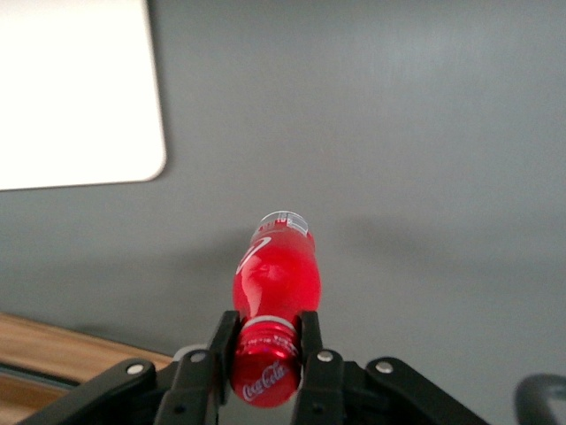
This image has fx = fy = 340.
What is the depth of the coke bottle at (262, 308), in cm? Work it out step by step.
Physical size ≈ 3.8 cm
Opposite edges: (235, 308), (314, 309)
Apparent size = √((314 − 235)² + (309 − 308)²) = 79 px
Distance from the camera = focal length × physical size / apparent size = 340 × 3.8 / 79 = 16.4 cm
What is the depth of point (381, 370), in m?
0.100
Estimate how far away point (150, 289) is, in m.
0.469
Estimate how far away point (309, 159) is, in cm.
42.8
